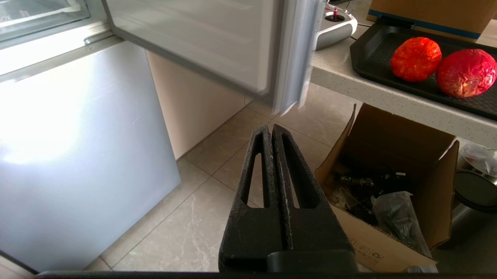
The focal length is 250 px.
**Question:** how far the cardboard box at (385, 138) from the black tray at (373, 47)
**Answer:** Roughly 74.6 cm.

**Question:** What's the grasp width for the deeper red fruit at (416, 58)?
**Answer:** 7.6 cm wide.

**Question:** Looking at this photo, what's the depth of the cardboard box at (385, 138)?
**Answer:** It's roughly 119.0 cm from the lens.

